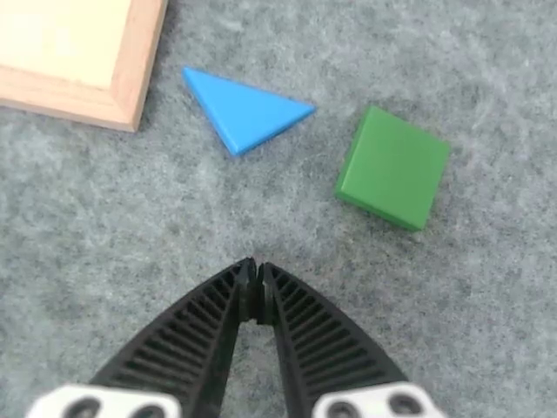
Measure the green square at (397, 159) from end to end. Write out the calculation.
True size ≈ 3.6 cm
Edge pixels: (376, 213), (412, 125)
Apparent size = sqrt((412 - 376)^2 + (213 - 125)^2) = 95 px
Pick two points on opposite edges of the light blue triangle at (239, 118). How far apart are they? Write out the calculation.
True size ≈ 2.4 cm
Edge pixels: (229, 151), (249, 86)
Apparent size = sqrt((249 - 229)^2 + (151 - 86)^2) = 68 px
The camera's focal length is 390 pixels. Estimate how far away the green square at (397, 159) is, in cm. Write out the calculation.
Distance from the camera = focal length * true size / apparent size = 390 * 3.6 / 95 = 14.8 cm
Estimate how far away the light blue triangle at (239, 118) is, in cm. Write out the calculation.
Distance from the camera = focal length * true size / apparent size = 390 * 2.4 / 68 = 13.8 cm
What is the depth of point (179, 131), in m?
0.139
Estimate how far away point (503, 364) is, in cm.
15.3
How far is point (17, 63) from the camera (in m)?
0.126
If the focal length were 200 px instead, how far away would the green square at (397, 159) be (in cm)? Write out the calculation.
Distance from the camera = focal length * true size / apparent size = 200 * 3.6 / 95 = 7.6 cm
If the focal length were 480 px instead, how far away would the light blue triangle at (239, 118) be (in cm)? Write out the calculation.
Distance from the camera = focal length * true size / apparent size = 480 * 2.4 / 68 = 16.9 cm
